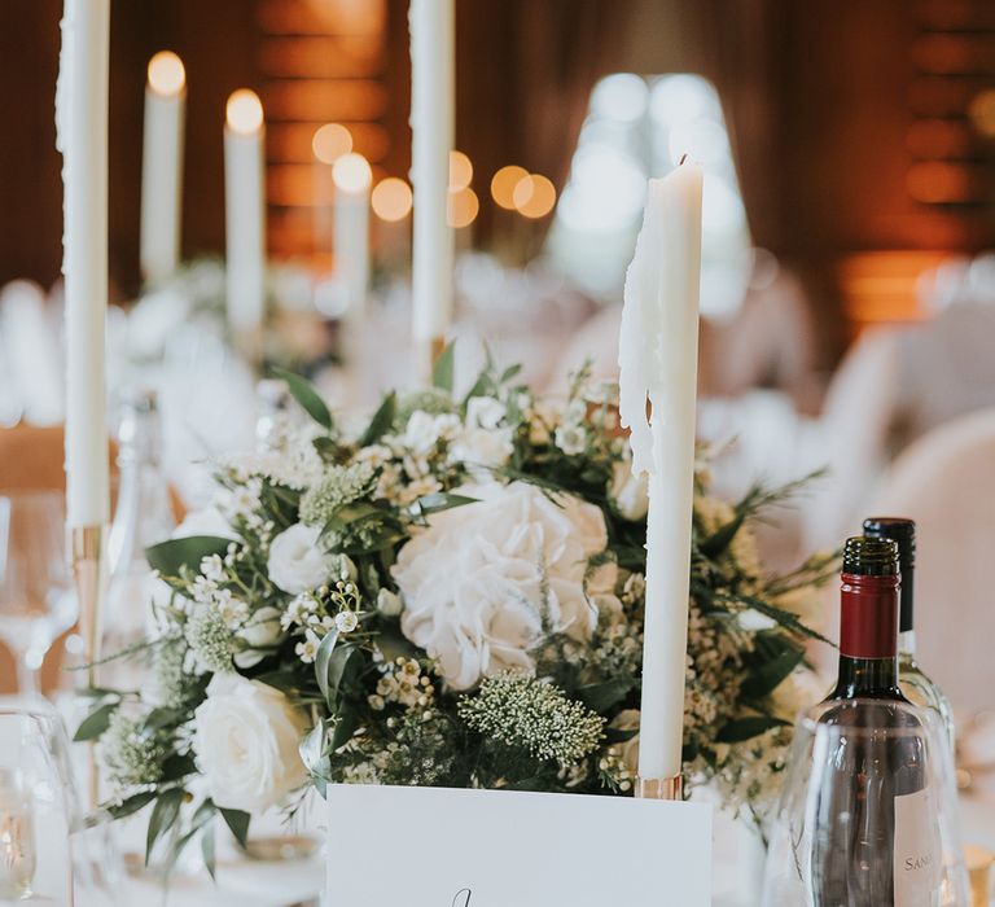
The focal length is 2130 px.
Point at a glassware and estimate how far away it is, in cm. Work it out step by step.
Position in the image: (136, 534)
Edge pixels: (123, 684), (147, 391)
Apparent size = sqrt((147 - 123)^2 + (684 - 391)^2) = 294 px
Real size: about 18.0 cm
Distance = focal length * real size / apparent size = 2130 * 18.0 / 294 = 130.4 cm
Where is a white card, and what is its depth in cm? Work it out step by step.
Position in the image: (512, 850)
Edge pixels: (331, 845), (709, 855)
Apparent size = sqrt((709 - 331)^2 + (855 - 845)^2) = 378 px
Real size: about 15.7 cm
Distance = focal length * real size / apparent size = 2130 * 15.7 / 378 = 88.5 cm
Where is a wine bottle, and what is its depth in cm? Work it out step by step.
Position in the image: (906, 621)
Edge pixels: (888, 517), (952, 745)
Apparent size = sqrt((952 - 888)^2 + (745 - 517)^2) = 237 px
Real size: about 11.0 cm
Distance = focal length * real size / apparent size = 2130 * 11.0 / 237 = 98.9 cm
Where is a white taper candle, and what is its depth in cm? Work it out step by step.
Position in the image: (666, 443)
Edge pixels: (661, 775), (676, 169)
Apparent size = sqrt((676 - 661)^2 + (775 - 169)^2) = 606 px
Real size: about 24.5 cm
Distance = focal length * real size / apparent size = 2130 * 24.5 / 606 = 86.1 cm
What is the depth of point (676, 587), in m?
0.877
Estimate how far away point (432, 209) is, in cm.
121.2
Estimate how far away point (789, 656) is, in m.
1.021
